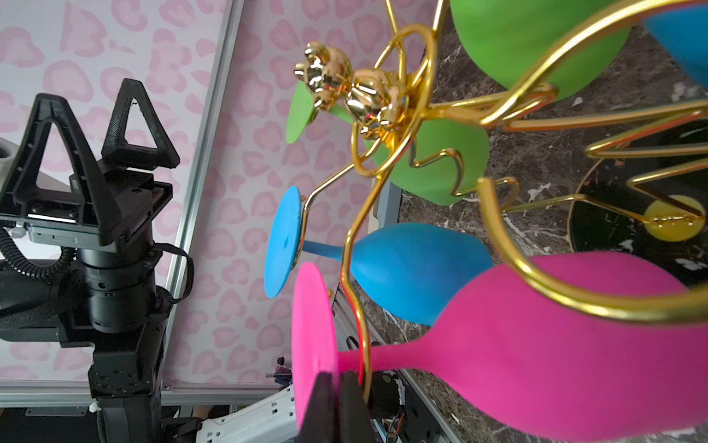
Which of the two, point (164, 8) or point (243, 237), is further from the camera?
point (243, 237)

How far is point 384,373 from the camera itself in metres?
0.503

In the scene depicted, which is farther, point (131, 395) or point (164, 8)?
point (164, 8)

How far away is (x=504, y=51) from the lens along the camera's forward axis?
20.8cm

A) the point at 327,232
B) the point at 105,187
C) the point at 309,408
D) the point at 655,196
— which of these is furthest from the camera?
the point at 327,232

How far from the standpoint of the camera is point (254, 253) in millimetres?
714

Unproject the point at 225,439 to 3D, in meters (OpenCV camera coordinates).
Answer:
(-0.186, 0.291, 0.438)

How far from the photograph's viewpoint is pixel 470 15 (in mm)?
201

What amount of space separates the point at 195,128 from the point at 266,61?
7.66 inches

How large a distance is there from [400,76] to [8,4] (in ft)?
2.311

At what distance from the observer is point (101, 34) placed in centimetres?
50.7

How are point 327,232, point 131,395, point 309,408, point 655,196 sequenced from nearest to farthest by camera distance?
point 309,408 < point 655,196 < point 131,395 < point 327,232

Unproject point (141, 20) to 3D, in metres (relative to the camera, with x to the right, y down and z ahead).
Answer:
(-0.384, -0.339, 0.524)

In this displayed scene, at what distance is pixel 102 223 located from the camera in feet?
0.654

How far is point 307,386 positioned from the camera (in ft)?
0.383

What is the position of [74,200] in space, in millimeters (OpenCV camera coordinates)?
(-188, -13, 195)

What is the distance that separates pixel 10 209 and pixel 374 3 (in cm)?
71.1

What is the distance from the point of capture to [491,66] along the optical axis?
223 millimetres

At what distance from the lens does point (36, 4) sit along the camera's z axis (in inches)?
18.35

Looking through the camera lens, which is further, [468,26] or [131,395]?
[131,395]

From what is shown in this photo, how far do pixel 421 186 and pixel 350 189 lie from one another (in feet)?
1.592

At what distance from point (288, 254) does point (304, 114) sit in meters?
0.103

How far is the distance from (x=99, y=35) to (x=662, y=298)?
74.5 cm
